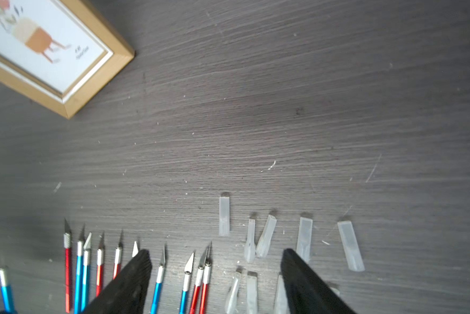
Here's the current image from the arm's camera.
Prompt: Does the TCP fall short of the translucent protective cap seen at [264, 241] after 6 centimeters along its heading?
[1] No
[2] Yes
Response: 2

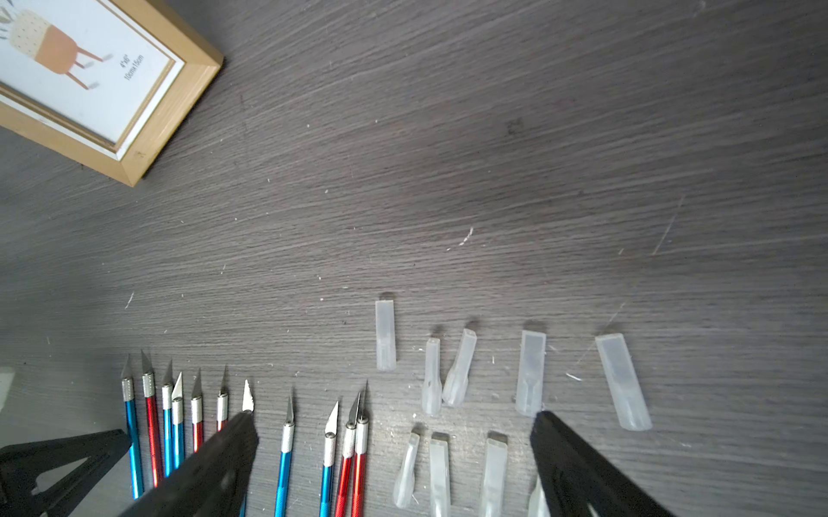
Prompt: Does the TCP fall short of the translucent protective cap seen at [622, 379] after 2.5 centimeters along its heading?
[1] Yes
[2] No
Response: 1

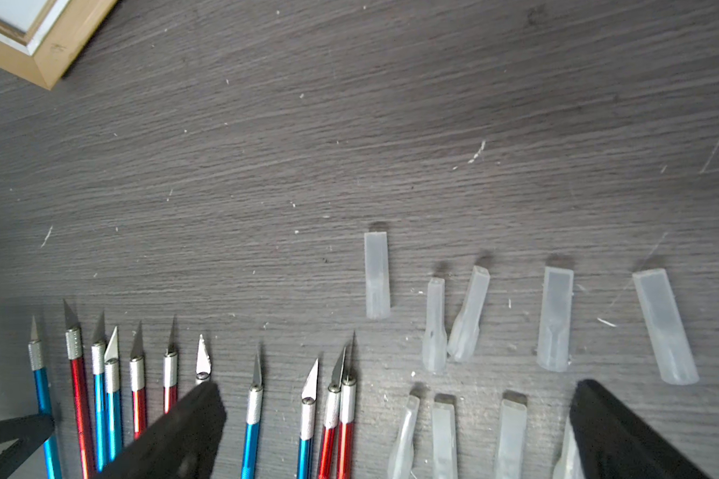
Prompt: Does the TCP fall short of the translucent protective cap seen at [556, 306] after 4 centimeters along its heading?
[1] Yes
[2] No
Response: 1

